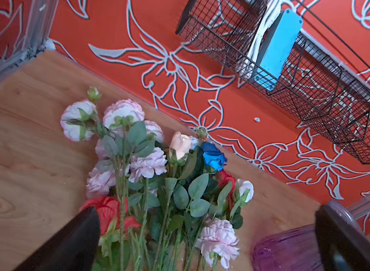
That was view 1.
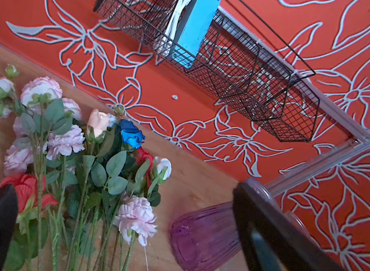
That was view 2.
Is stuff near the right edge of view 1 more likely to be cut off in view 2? no
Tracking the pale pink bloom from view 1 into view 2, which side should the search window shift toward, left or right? left
